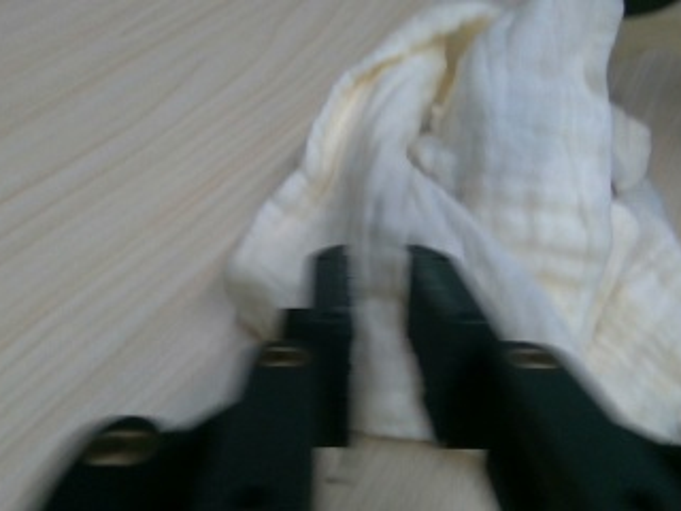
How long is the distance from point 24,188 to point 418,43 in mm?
155

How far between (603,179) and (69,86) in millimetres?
219

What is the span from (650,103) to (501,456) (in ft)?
0.70

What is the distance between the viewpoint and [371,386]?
4.20 inches

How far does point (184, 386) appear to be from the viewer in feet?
0.45

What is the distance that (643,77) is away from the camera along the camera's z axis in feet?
0.73

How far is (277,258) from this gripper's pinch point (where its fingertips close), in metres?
0.03

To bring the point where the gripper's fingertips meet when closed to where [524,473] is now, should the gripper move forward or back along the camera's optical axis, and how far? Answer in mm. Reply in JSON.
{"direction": "back", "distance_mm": 54}

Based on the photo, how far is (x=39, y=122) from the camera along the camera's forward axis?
0.642 feet

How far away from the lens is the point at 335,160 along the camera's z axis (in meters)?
0.14

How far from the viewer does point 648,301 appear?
5.72 inches

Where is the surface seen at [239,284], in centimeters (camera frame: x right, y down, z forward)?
(-2.7, 0.8, 12.3)

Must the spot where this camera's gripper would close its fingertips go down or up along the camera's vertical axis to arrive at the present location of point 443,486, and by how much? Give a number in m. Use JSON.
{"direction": "down", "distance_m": 0.054}

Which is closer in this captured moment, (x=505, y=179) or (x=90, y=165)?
(x=505, y=179)

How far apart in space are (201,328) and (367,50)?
0.16 meters

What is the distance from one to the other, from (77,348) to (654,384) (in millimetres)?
176

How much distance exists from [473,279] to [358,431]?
0.160 ft

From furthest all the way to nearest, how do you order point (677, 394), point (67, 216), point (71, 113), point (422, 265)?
point (71, 113) → point (67, 216) → point (677, 394) → point (422, 265)

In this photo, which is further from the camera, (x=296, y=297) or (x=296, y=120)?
(x=296, y=120)

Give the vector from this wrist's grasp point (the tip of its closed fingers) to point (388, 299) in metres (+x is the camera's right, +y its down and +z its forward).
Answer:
(0.002, 0.002, -0.008)

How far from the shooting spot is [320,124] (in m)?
0.15

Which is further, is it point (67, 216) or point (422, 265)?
point (67, 216)

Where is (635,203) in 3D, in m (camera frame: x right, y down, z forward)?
(0.103, -0.018, 0.160)

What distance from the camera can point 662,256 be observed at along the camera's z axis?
15.0 centimetres

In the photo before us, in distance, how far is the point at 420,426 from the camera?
0.12m

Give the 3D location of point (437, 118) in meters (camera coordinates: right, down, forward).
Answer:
(0.030, -0.042, 0.141)

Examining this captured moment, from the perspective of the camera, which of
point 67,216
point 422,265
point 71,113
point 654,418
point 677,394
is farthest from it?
point 71,113
